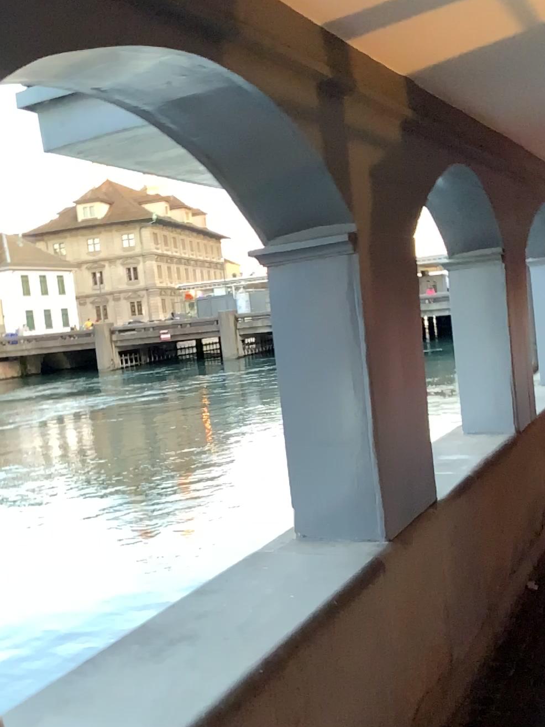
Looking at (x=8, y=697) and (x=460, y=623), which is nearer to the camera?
(x=8, y=697)

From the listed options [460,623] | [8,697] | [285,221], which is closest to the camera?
[8,697]

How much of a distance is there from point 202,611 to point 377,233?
132 centimetres

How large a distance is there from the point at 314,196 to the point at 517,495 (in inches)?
90.8

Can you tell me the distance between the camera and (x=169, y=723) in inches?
62.0

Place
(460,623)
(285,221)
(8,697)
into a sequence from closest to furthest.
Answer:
(8,697) < (285,221) < (460,623)

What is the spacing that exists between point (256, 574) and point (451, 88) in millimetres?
1912

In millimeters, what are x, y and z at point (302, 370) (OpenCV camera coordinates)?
(92, 22, 2741)

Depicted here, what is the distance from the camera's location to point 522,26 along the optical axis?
2598 millimetres

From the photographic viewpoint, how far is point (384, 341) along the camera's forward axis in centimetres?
279

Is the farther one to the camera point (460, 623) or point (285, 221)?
point (460, 623)

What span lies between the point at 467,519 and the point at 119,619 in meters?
1.74

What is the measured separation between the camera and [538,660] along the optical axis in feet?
11.1

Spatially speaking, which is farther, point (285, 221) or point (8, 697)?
point (285, 221)

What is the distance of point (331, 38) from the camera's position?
242 cm

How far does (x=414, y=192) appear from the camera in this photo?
3.12 meters

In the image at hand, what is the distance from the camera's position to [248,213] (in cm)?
266

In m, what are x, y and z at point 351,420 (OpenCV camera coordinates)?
(0.25, 0.18, 2.73)

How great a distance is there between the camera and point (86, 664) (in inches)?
72.7

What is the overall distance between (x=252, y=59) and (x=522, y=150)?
2.75 m

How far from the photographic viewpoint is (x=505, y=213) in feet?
14.2

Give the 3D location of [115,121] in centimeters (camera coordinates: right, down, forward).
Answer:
(-58, -89, 325)

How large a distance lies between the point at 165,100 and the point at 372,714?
1704 millimetres
